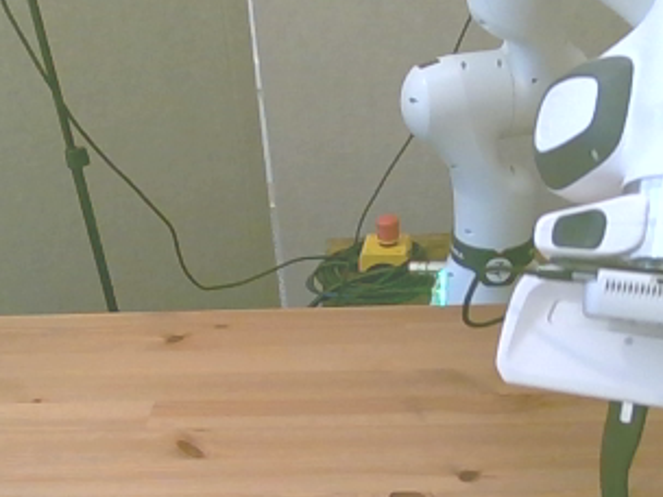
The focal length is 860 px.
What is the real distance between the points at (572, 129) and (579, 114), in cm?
1.0
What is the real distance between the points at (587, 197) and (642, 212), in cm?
9.3
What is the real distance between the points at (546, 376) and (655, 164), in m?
0.135
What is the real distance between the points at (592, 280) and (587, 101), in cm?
11.3
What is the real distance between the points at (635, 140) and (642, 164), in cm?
2.2
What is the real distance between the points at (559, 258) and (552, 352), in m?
0.056
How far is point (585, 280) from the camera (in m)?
0.500
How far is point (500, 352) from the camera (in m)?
0.527
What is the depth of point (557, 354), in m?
0.513
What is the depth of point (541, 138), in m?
0.562
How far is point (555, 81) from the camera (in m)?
0.557
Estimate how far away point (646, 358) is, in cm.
49.1
